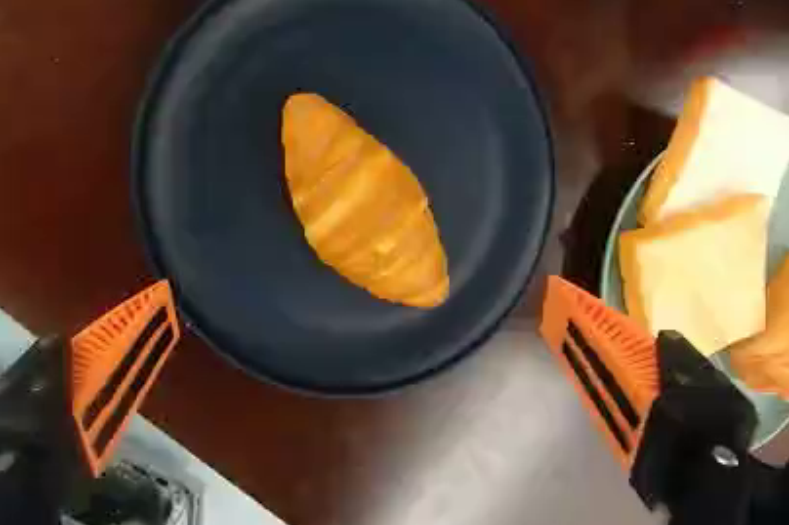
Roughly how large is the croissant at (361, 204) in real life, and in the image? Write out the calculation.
Real span ≈ 12.3 cm
Opposite edges: (314, 95), (403, 303)
Apparent span = √((403 - 314)² + (303 - 95)²) = 226 px
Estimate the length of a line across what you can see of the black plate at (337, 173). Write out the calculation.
Real span ≈ 24.9 cm
Opposite edges: (133, 173), (551, 173)
Apparent span = 551 - 133 = 418 px
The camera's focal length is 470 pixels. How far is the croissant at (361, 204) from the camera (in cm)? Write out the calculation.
Depth = focal length × real span / apparent span = 470 × 12.3 / 226 = 25.6 cm
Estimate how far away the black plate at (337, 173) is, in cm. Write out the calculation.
Depth = focal length × real span / apparent span = 470 × 24.9 / 418 = 28.0 cm
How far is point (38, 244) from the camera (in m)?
0.235
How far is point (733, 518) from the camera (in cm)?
9.2
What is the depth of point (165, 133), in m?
0.243
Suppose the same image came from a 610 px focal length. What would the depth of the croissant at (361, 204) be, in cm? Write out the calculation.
Depth = focal length × real span / apparent span = 610 × 12.3 / 226 = 33.2 cm
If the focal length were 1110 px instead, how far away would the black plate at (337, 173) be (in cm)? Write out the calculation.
Depth = focal length × real span / apparent span = 1110 × 24.9 / 418 = 66.1 cm
